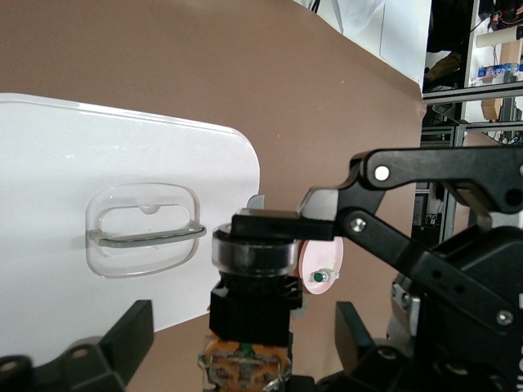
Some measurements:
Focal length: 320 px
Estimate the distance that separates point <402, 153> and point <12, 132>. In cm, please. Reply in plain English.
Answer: Between point <402, 153> and point <12, 132>, the distance is 27.5 cm.
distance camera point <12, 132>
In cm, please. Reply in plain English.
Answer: The distance from the camera to point <12, 132> is 24.0 cm.
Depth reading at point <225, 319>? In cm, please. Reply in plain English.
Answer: Point <225, 319> has a depth from the camera of 16.3 cm.
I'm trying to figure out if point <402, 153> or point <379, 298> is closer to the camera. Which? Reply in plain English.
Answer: The nearer to the camera, of point <402, 153> and point <379, 298>, is point <402, 153>.
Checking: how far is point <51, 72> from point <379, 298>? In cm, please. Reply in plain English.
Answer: Going straight from point <51, 72> to point <379, 298> covers 114.5 cm.
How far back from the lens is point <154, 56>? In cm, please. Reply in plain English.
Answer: The image puts point <154, 56> at a depth of 46.8 cm.
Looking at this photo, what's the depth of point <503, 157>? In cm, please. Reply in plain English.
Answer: Along the camera's viewing axis, point <503, 157> is 14.3 cm out.
